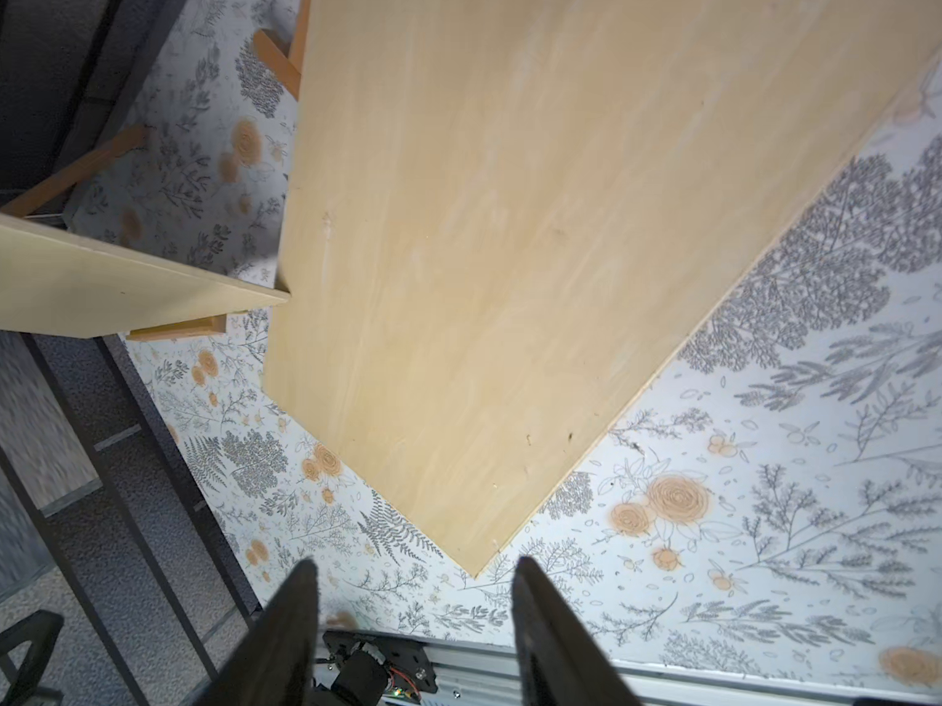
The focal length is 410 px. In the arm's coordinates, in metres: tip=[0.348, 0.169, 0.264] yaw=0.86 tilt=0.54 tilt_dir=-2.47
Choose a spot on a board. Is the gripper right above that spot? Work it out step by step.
Board: at (563, 143)
Going straight down, the gripper lands at: (573, 337)
Gap right in the image ≈ -0.017 m
Gap up in the image ≈ 0.095 m
Image right, in the arm's axes = (cos(yaw), sin(yaw)) = (cos(0.86), sin(0.86)) = (0.652, 0.758)
Image up, in the arm's axes = (-sin(yaw), cos(yaw)) = (-0.758, 0.652)
Move = gap right × image right + gap up × image up = -0.017 × (0.652, 0.758) + 0.095 × (-0.758, 0.652) = (-0.083, 0.049) m
Goal = tip + move = (0.348, 0.169) + (-0.083, 0.049) = (0.265, 0.218) m
Length of the move = √((-0.083)² + 0.049²) = 0.096 m
Lined up (within 0.02 m)? 0.096 ≥ 0.02, so no
